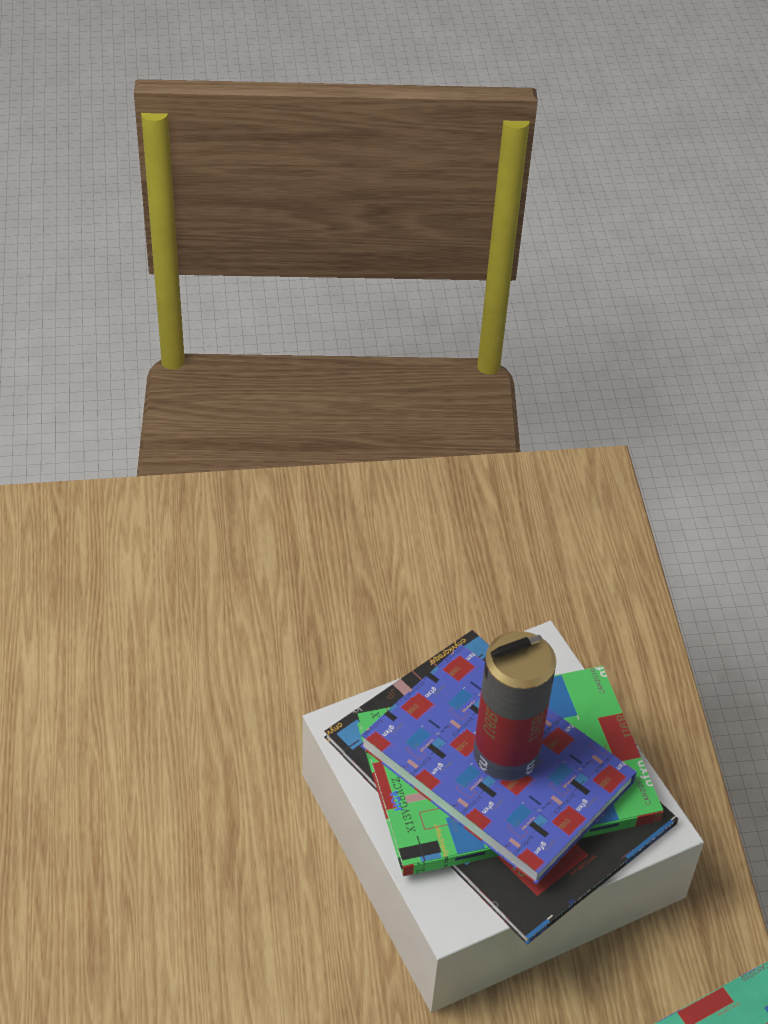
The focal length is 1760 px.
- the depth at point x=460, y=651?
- The distance from the camera to point x=460, y=651 comes out to 1.49 m.
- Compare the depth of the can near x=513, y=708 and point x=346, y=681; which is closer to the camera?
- The can near x=513, y=708 and point x=346, y=681 differ in depth, and the closer of them is the can near x=513, y=708.
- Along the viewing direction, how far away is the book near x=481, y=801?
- Looking through the camera, the book near x=481, y=801 is about 1.39 m away.
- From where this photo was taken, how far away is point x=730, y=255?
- Looking through the camera, point x=730, y=255 is about 2.99 m away.
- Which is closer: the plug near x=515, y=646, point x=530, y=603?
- Of the plug near x=515, y=646 and point x=530, y=603, the lower depth value goes to the plug near x=515, y=646.
